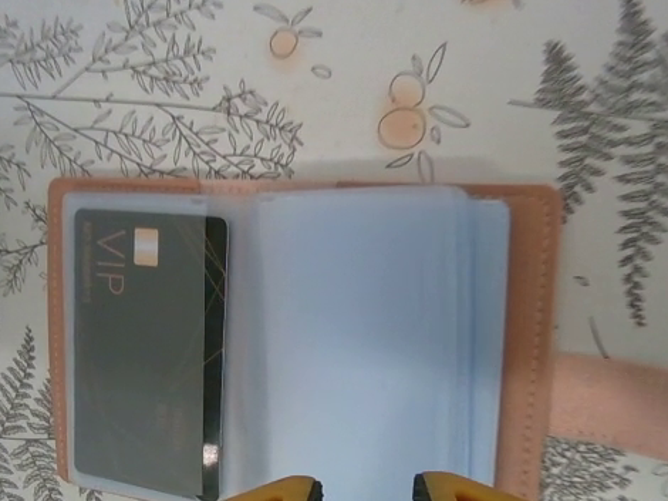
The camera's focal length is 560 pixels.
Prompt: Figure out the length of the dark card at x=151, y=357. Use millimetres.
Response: 89 millimetres.

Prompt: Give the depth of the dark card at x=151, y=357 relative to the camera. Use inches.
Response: 6.7 inches.

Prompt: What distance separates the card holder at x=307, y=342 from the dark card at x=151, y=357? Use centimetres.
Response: 5.3 centimetres.

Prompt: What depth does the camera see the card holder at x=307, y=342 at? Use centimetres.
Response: 15.3 centimetres.

